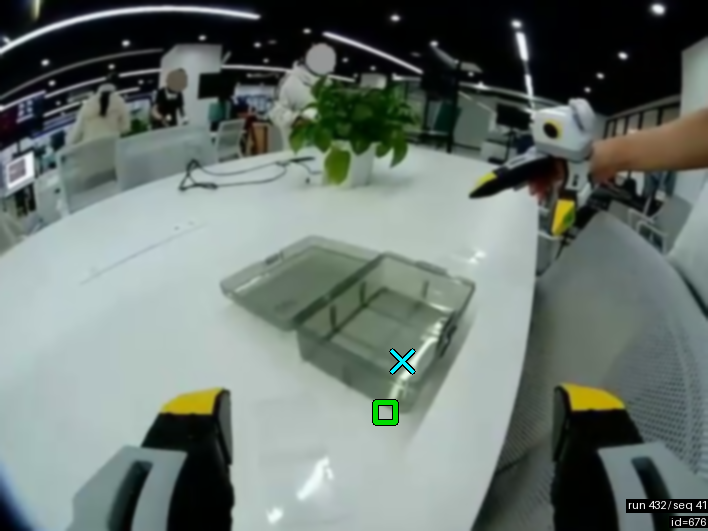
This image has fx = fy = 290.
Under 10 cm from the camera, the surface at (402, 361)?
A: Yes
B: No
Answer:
B
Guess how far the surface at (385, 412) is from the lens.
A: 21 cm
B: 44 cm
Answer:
A
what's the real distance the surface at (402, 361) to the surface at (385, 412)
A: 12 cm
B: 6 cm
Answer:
B
